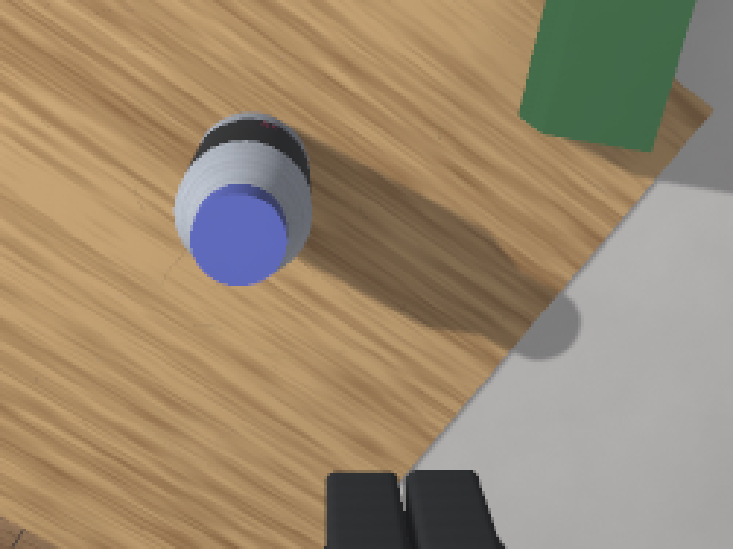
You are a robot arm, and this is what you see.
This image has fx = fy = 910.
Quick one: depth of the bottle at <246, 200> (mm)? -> 273 millimetres
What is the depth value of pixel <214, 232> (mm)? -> 275 millimetres
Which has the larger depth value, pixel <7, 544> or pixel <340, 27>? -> pixel <7, 544>
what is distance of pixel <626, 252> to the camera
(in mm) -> 394 millimetres
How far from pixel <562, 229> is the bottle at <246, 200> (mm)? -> 163 millimetres
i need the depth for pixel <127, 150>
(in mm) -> 360 millimetres
